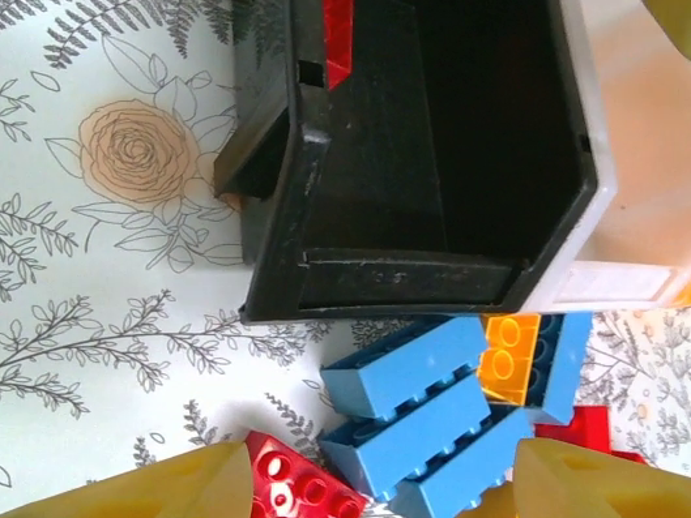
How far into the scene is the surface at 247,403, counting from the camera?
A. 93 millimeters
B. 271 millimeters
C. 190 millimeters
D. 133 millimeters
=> C. 190 millimeters
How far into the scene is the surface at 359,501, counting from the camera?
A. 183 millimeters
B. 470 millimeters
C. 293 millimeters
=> A. 183 millimeters
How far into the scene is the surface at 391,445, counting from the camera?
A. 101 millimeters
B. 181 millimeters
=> B. 181 millimeters
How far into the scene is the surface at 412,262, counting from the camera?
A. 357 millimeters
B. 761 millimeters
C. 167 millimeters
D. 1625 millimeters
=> C. 167 millimeters
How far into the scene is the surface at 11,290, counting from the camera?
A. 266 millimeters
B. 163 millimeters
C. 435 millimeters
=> B. 163 millimeters
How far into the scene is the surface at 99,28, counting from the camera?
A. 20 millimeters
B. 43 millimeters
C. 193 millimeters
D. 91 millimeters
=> C. 193 millimeters
